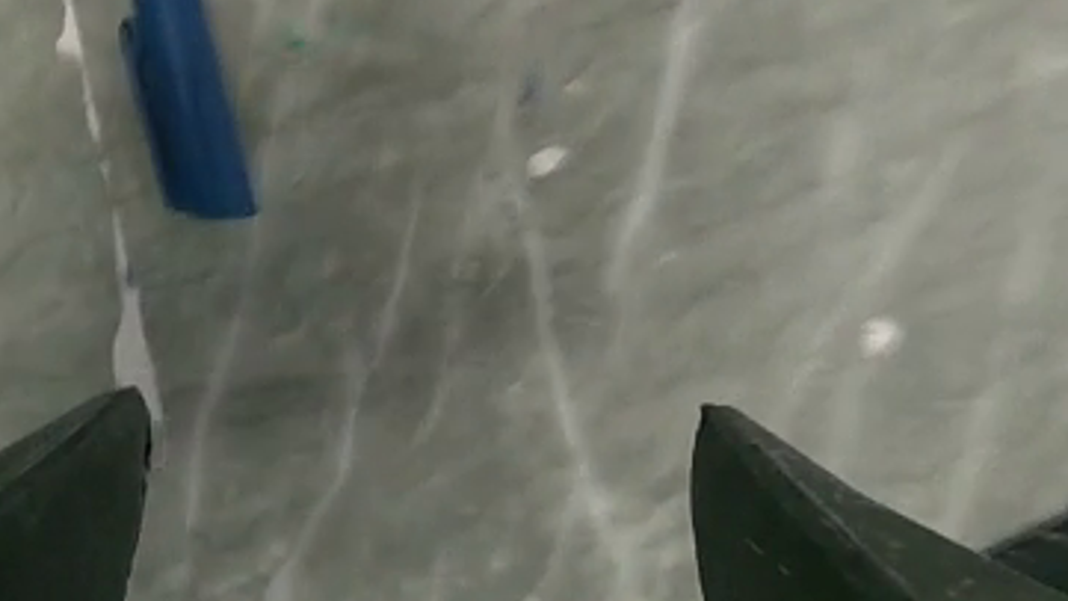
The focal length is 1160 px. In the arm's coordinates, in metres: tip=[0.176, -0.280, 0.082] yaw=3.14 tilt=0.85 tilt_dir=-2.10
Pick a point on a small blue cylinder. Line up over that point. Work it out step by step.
Small blue cylinder: at (170, 54)
Spot straight below the gripper: (246, 322)
Gap right in the image ≈ -0.014 m
Gap up in the image ≈ 0.048 m
Image right, in the arm's axes = (cos(yaw), sin(yaw)) = (cos(3.14), sin(3.14)) = (-1.000, 0.002)
Image up, in the arm's axes = (-sin(yaw), cos(yaw)) = (-0.002, -1.000)
Move = gap right × image right + gap up × image up = -0.014 × (-1.000, 0.002) + 0.048 × (-0.002, -1.000) = (0.014, -0.048) m
Goal = tip + move = (0.176, -0.280) + (0.014, -0.048) = (0.190, -0.328) m
Length of the move = √(0.014² + (-0.048)²) = 0.050 m
Already lined up (within 0.02 m)? 0.050 ≥ 0.02, so no
